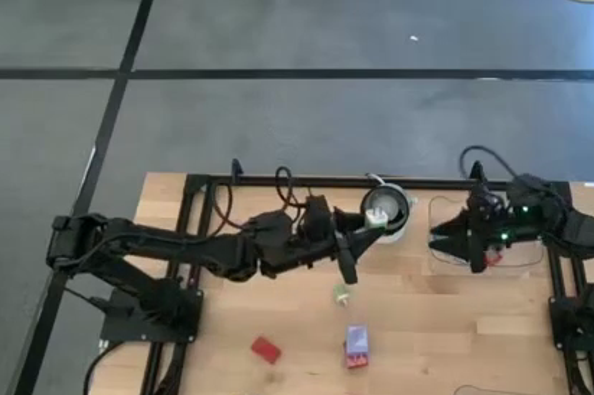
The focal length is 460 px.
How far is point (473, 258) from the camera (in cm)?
77.3
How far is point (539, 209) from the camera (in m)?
0.743
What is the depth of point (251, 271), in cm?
74.2
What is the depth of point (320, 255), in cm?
77.1
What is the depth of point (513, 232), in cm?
80.6
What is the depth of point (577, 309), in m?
0.929
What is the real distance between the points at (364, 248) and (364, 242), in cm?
1.1
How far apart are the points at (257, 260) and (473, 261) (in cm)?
35.8
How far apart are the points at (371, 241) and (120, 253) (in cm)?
38.9
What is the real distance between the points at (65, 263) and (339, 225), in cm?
42.2
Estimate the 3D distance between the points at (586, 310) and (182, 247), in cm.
75.8
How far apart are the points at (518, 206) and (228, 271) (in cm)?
48.8
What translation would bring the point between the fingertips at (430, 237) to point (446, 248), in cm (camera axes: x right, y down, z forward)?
2.4, 2.3, -3.6
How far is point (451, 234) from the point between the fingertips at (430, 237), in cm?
5.0
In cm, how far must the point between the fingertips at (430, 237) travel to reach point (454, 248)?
6.1
